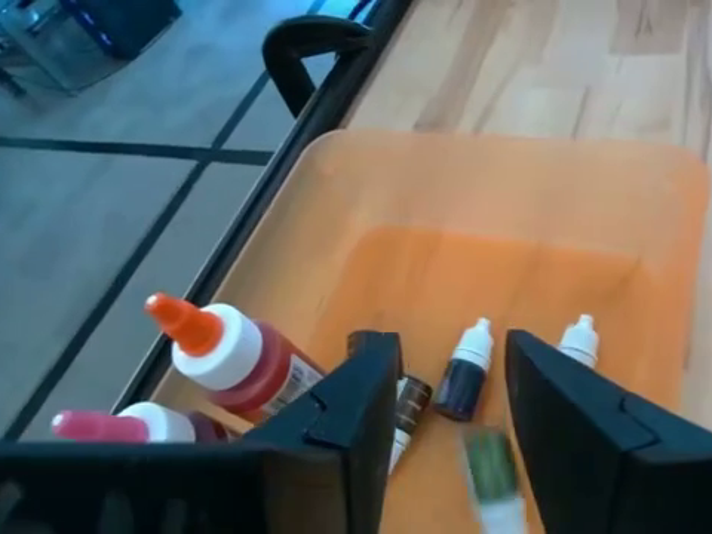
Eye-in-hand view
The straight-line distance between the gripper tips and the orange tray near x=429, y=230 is 17.7 centimeters.
